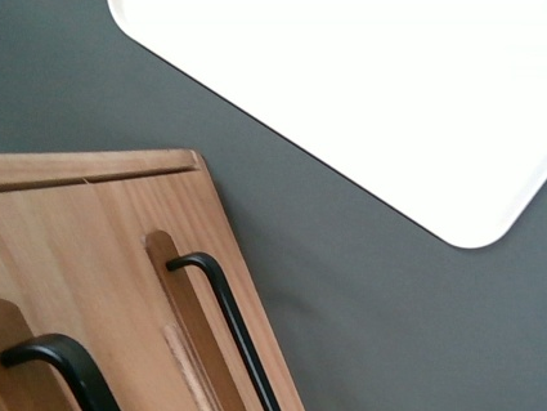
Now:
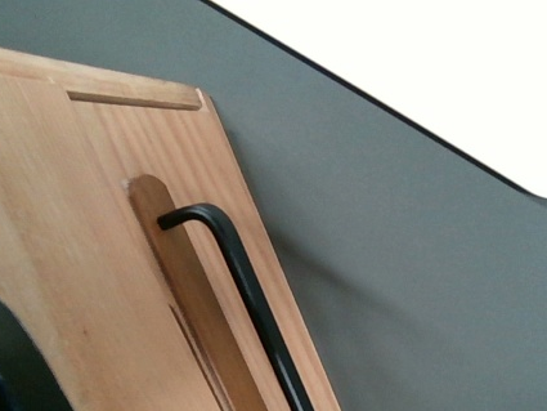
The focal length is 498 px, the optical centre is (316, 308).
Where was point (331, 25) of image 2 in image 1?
[298, 108]
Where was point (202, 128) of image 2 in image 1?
[196, 184]
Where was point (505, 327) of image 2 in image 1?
[430, 342]
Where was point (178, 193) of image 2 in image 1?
[179, 241]
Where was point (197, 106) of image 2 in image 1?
[192, 165]
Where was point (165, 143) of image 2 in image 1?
[169, 202]
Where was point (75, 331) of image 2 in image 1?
[116, 348]
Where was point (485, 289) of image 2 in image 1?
[415, 312]
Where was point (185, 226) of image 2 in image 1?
[186, 268]
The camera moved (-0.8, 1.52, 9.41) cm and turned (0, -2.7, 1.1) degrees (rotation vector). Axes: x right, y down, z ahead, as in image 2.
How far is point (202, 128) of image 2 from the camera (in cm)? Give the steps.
Match in image 1: (196, 184)
Lens distortion: small
Corrected for the turn = (196, 184) rotated by (0, 2.7, -1.1) degrees = (218, 187)
Disparity in y = 187 - 128 = 59 px
Pixels from centre = 187 - 308 = -121 px
Depth = (focal length * move down - pixels from centre * move ahead) / disparity = (498 * 1.52 - (-121) * 9.41) / 59 = (756.96 - (-1138.61)) / 59 = 1895.57 / 59 = 32.1 cm
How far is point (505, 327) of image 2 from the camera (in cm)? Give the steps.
Match in image 1: (430, 342)
Lens distortion: small
Corrected for the turn = (430, 342) rotated by (0, 2.7, -1.1) degrees = (456, 340)
Disparity in x = 456 - 505 = -49 px
Pixels from centre = 456 - 316 = 140 px
Depth = (focal length * move right - pixels from centre * move ahead) / disparity = (498 * (-0.8) - 140 * 9.41) / (-49) = (-398.4 - 1317.4) / (-49) = -1715.8 / (-49) = 35.0 cm
